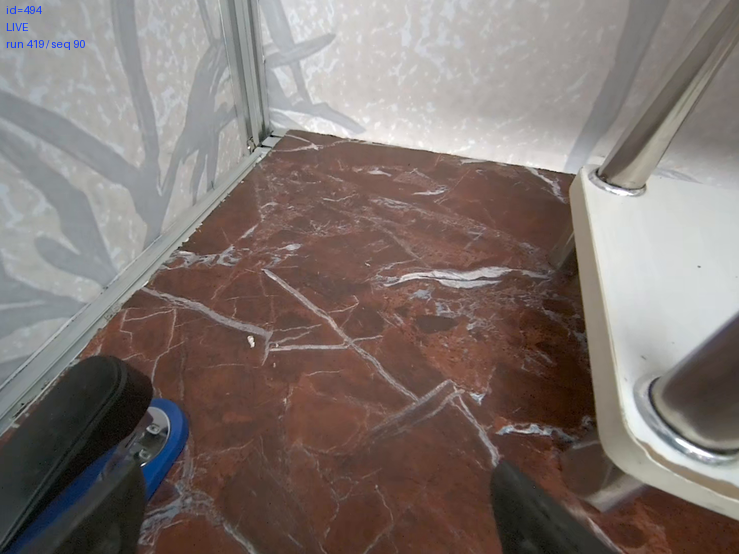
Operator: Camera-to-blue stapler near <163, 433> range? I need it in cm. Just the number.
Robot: 17.3
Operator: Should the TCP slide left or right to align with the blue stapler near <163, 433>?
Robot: left
